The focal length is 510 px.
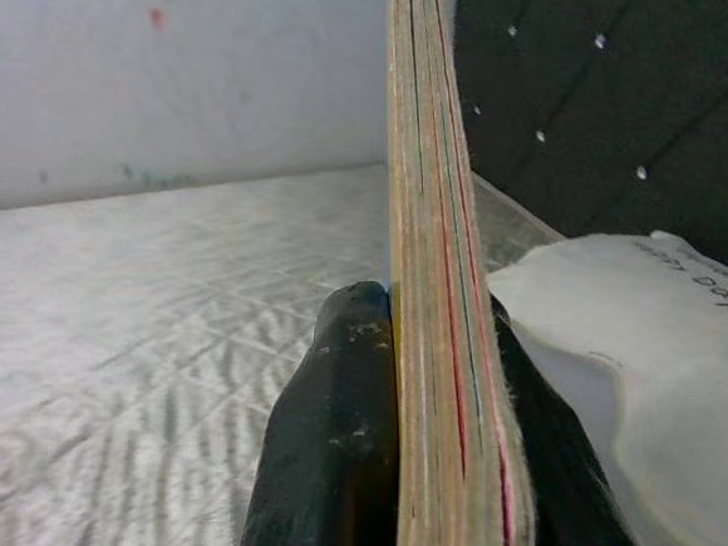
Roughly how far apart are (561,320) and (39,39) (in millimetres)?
1131

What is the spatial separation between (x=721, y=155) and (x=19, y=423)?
903 mm

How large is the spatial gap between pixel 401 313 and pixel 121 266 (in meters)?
0.937

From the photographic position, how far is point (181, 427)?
583mm

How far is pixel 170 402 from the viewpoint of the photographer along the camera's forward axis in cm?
61.9

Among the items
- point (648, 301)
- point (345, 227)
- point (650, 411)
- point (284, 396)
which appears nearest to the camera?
point (284, 396)

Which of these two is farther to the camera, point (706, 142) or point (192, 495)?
point (706, 142)

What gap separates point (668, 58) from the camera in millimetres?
671

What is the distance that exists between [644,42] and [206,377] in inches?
29.44

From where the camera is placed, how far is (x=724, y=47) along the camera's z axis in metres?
0.596

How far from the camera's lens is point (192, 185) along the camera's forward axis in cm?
123.7

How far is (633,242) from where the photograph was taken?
2.011ft

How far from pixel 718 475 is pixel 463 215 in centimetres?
40.6

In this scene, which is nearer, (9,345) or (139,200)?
(9,345)

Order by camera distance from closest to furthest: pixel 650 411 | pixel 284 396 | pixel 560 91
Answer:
1. pixel 284 396
2. pixel 650 411
3. pixel 560 91

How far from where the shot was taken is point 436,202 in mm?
88

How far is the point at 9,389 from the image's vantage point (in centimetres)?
64.8

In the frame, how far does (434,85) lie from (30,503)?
0.592 metres

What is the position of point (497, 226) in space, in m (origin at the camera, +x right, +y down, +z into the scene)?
(0.258, -0.090, 0.985)

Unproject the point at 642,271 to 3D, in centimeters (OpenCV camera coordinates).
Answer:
(30.0, -0.1, 54.5)

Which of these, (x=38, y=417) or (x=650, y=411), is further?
(x=38, y=417)

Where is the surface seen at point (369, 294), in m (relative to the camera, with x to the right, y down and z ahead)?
(0.001, 0.004, 0.089)

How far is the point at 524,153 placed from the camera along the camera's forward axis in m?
1.015
